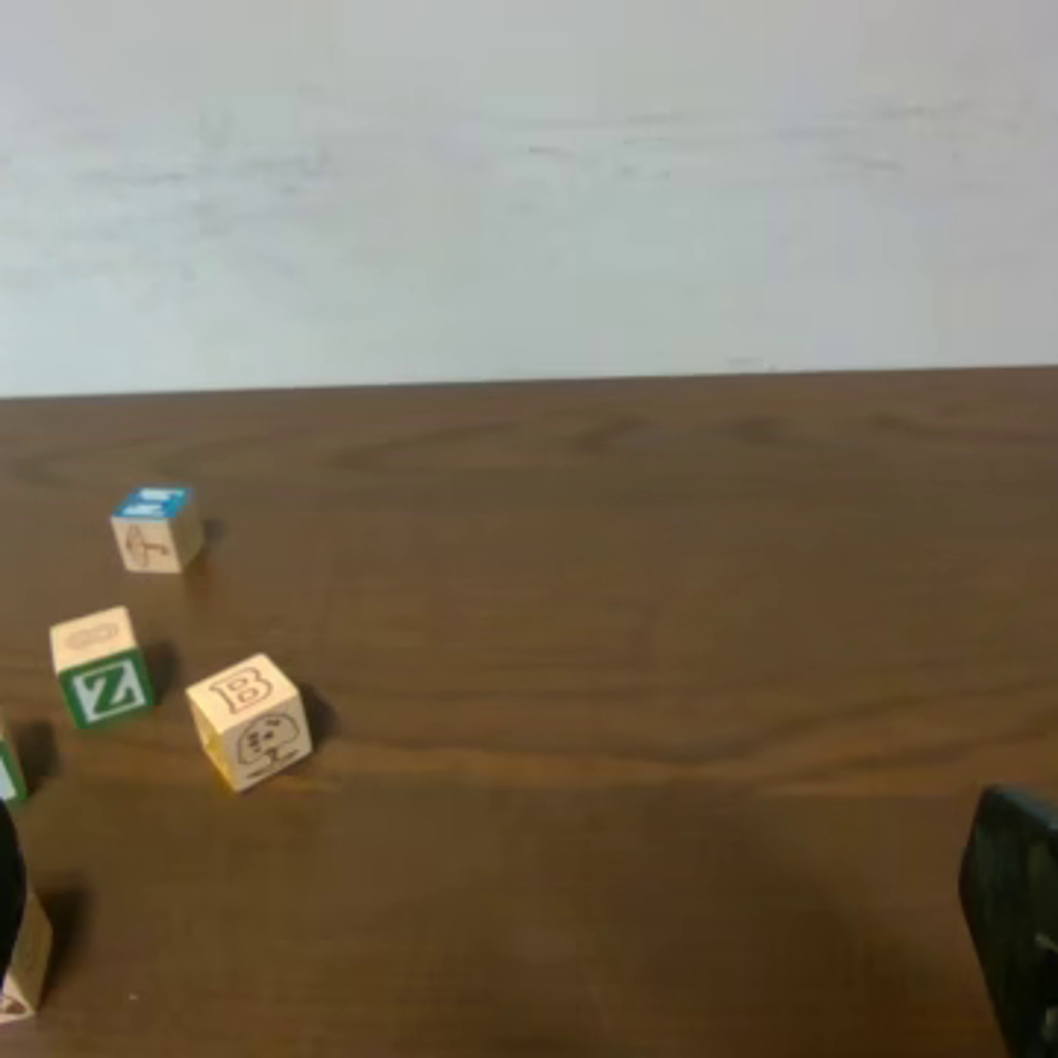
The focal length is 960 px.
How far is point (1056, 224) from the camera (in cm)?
52.6
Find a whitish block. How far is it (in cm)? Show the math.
Pixel: (251, 709)
Endpoints: (227, 672), (277, 771)
Size in pixels = √((277 − 227)² + (771 − 672)²) = 111 px
Actual size ≈ 3.9 cm
Distance = focal length × actual size ÷ size in pixels = 960 × 3.9 ÷ 111 = 33.7 cm
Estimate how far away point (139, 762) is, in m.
0.344
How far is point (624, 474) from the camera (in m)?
0.500
